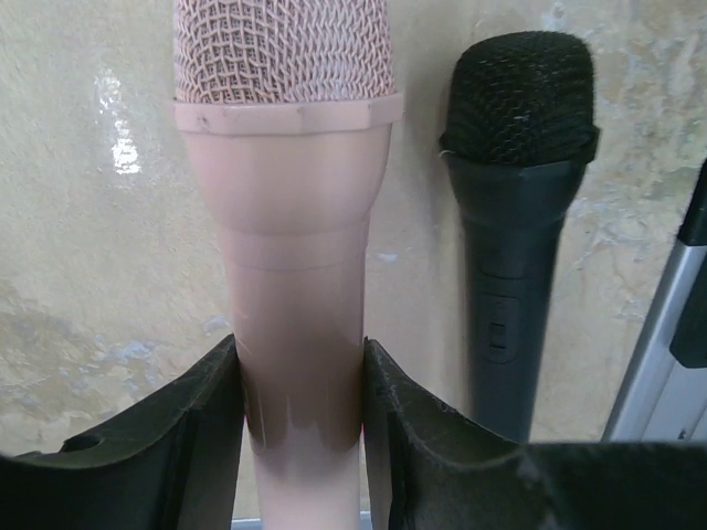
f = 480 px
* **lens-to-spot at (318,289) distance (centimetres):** 10.1
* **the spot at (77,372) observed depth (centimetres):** 23.4
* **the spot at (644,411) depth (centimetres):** 27.5
